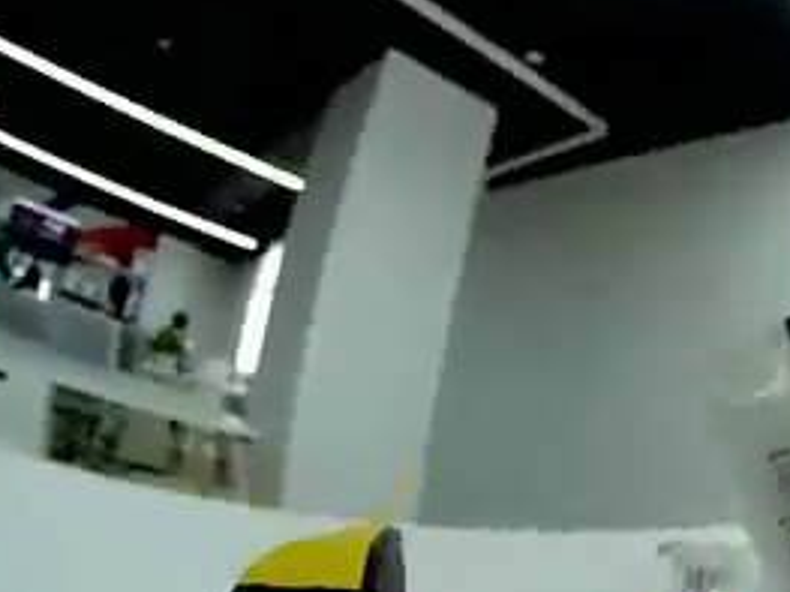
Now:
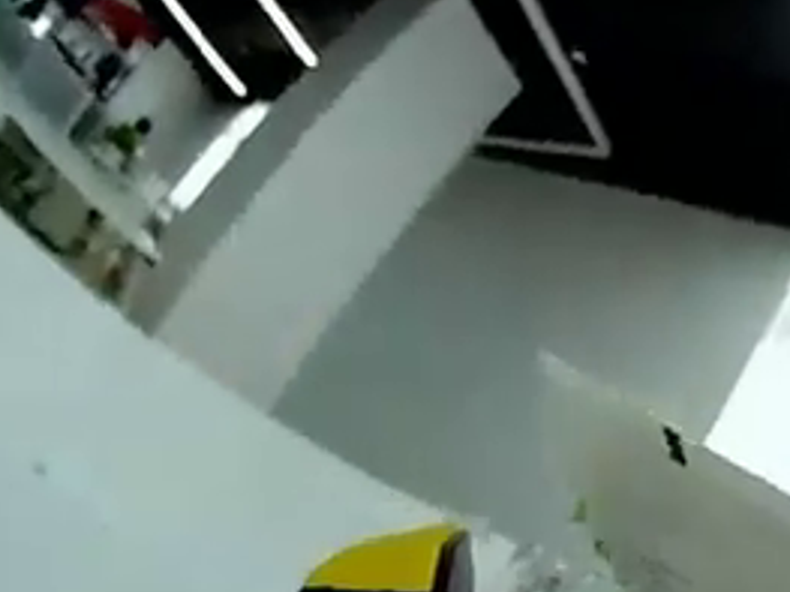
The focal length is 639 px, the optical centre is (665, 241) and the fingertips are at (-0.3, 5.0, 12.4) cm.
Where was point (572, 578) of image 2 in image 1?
[722, 563]
